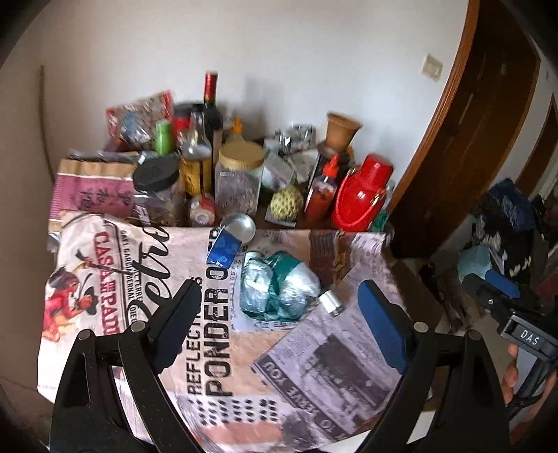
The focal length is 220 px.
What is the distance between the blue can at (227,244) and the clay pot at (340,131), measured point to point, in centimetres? 33.0
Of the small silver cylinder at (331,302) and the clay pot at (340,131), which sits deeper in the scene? clay pot
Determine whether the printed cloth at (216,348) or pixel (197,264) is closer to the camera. printed cloth at (216,348)
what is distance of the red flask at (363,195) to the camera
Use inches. 16.4
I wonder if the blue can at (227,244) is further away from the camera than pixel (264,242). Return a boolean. false
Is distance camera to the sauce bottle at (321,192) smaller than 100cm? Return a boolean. true
